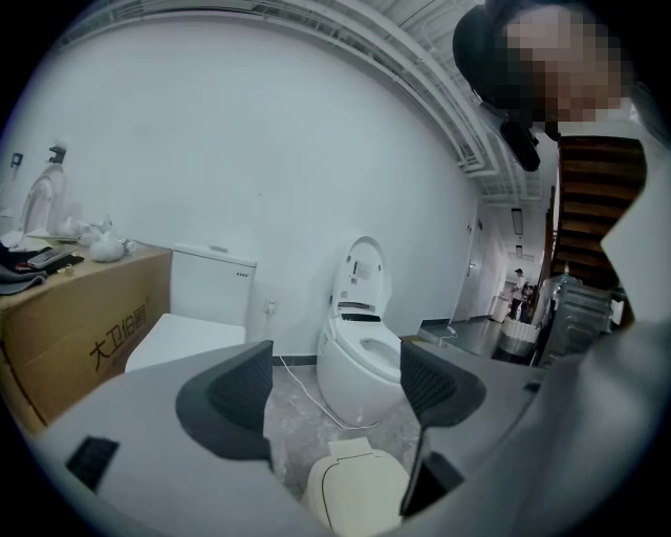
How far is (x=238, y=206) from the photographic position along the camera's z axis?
2.324 feet

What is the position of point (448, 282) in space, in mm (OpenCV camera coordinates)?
(1446, 192, 1806)

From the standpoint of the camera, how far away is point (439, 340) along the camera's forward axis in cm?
137.5

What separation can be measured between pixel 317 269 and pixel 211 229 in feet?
2.056

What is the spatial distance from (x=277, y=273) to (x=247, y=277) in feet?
0.841

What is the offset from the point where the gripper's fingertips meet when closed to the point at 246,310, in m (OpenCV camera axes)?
(-0.400, 0.135, 0.514)

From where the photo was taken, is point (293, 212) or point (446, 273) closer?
point (293, 212)

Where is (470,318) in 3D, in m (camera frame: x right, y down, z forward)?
(2.739, 1.038, 2.607)

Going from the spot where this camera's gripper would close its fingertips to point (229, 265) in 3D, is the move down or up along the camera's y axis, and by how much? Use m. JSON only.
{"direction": "up", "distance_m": 0.062}

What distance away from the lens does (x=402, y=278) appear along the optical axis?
4.389 ft

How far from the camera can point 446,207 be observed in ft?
5.053

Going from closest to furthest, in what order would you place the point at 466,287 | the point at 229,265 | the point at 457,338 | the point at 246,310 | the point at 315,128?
the point at 229,265, the point at 246,310, the point at 315,128, the point at 457,338, the point at 466,287

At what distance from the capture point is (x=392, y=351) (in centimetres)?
78.2

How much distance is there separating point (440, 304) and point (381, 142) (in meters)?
1.932

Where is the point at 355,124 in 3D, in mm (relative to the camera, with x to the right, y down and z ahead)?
(138, -1041, 908)

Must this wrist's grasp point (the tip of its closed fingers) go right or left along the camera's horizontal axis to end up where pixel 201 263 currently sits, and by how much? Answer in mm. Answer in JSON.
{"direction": "left", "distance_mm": 538}

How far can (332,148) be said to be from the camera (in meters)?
0.874

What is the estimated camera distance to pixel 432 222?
56.85 inches

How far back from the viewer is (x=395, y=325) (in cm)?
141.7

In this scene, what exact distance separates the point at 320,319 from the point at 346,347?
1.239 ft

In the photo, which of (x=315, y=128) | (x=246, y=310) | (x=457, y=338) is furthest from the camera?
(x=457, y=338)

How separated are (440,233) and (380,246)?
1.000 metres

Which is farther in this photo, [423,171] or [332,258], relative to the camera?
[423,171]

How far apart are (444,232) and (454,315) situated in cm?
142.5

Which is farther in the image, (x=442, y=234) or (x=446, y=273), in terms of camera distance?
(x=446, y=273)

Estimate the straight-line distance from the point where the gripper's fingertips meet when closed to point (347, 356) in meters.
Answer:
0.647

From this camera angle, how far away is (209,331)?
0.477 metres
